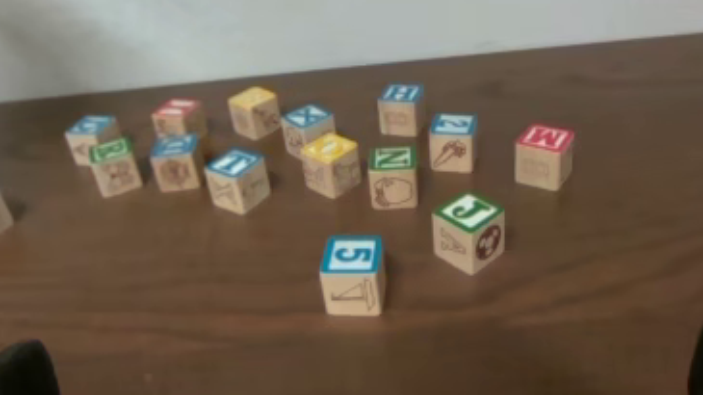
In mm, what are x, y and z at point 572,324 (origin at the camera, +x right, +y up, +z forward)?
(111, -63, 314)

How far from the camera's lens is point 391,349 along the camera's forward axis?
1.034ft

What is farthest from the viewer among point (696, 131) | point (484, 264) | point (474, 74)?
point (474, 74)

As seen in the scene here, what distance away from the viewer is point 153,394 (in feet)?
1.018

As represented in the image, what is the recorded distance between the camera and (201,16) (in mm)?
586

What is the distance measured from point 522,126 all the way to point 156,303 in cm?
29.5

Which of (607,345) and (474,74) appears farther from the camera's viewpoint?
(474,74)

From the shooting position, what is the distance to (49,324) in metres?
0.359

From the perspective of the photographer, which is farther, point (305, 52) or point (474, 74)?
point (305, 52)

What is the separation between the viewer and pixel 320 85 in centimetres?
58.6

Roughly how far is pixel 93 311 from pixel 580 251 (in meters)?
0.281

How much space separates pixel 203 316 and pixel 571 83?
1.196 ft

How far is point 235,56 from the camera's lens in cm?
60.9

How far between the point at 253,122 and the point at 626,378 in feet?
1.078

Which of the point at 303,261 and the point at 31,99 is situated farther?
the point at 31,99

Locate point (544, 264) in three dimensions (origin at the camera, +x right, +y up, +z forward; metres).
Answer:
(0.108, -0.037, 0.352)

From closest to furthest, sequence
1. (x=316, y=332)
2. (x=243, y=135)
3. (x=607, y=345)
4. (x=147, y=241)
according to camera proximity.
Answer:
(x=607, y=345) < (x=316, y=332) < (x=147, y=241) < (x=243, y=135)

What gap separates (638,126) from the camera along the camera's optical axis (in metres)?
0.461

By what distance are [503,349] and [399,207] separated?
0.132 metres

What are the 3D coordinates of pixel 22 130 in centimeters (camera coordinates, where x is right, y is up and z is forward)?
(-30.5, 6.3, 57.7)

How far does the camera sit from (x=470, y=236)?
33.7cm

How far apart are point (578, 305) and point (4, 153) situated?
0.482 metres

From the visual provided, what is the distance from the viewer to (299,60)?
61.1cm
